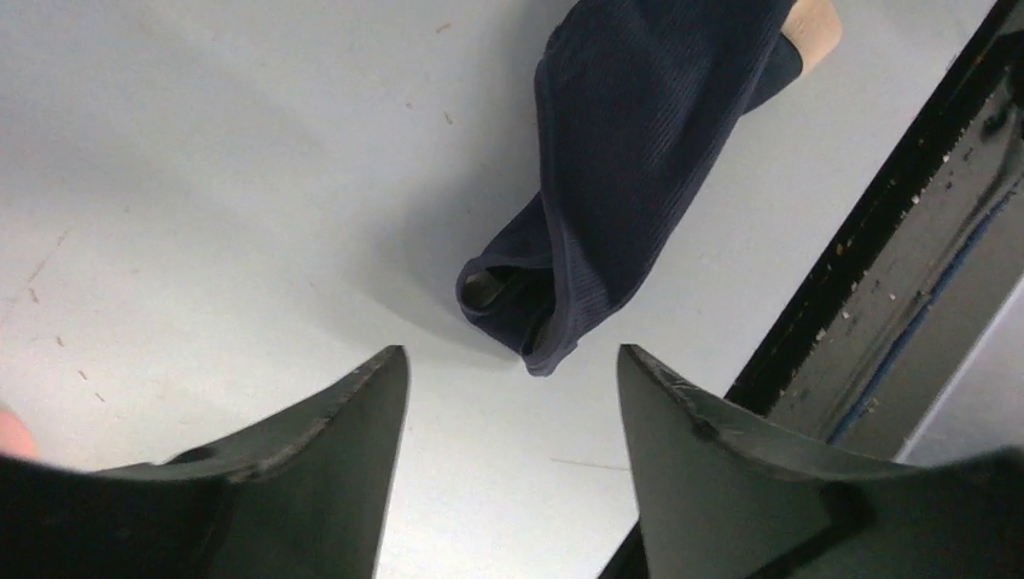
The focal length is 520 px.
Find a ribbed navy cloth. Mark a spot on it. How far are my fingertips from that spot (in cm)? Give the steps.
Where the fingertips would meet: pixel (510, 356), depth ≈ 14.9 cm
Ribbed navy cloth: pixel (652, 63), depth ≈ 21.0 cm
Forward = object depth − fingertip depth = 21.0 − 14.9 = 6.1 cm
Right of the fingertips ≈ 5.7 cm
Down from the fingertips ≈ -11.1 cm
Straight-line distance = √(forward² + right² + down²) = √(6.1² + 5.7² + (-11.1)²) = 13.9 cm
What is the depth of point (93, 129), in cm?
19.4
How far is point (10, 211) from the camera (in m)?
0.191
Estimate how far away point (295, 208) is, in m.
0.219
